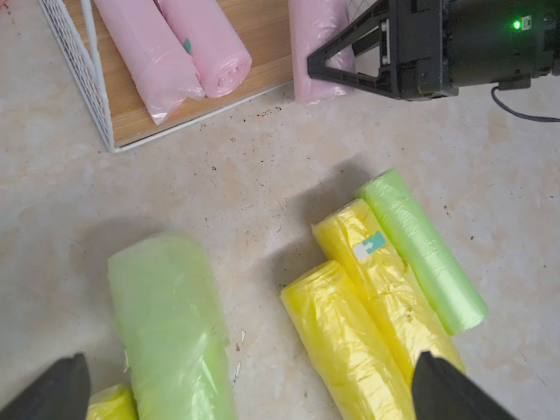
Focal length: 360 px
Listing the pale pink roll near column 205, row 32 and the green roll near column 450, row 291 by position from left to right, someone accidentally reversed the order. Which ended up first, the green roll near column 450, row 291 or the pale pink roll near column 205, row 32?
The green roll
Suppose someone at the camera is told the green roll near column 450, row 291 is rightward of the pale pink roll near column 205, row 32. Were they told the truth?
Yes
